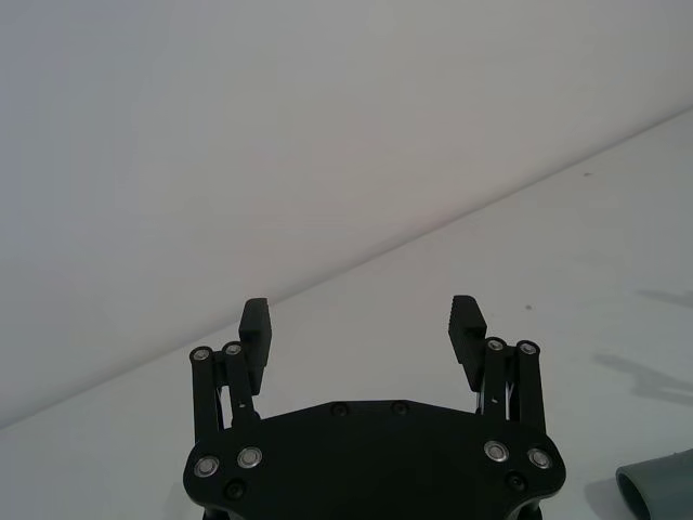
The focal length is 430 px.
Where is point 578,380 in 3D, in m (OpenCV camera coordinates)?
(0.161, 0.082, 0.292)

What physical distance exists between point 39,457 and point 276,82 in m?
0.359

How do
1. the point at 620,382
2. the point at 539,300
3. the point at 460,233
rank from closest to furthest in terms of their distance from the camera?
the point at 620,382
the point at 539,300
the point at 460,233

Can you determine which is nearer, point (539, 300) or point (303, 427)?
point (303, 427)

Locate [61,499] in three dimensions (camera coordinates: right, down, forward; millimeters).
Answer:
(-197, 164, 292)

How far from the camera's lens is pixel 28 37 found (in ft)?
0.947

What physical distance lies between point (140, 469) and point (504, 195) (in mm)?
512

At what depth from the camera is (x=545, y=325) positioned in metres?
0.343

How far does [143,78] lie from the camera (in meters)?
0.327

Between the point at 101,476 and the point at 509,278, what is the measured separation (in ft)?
1.224

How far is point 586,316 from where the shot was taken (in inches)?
13.63

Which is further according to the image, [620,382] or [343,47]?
[343,47]

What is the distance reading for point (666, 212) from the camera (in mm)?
469

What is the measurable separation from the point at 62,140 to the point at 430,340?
0.328m

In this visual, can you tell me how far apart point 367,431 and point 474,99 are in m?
0.458

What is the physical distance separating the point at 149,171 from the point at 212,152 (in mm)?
55

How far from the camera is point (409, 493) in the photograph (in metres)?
0.092

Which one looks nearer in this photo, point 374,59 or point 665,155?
point 374,59

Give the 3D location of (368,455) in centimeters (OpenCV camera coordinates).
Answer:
(0.5, 4.5, 9.9)

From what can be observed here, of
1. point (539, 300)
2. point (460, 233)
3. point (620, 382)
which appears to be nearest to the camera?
point (620, 382)

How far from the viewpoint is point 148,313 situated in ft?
1.349

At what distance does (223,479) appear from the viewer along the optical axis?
3.74 inches

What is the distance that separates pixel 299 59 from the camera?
0.374 metres
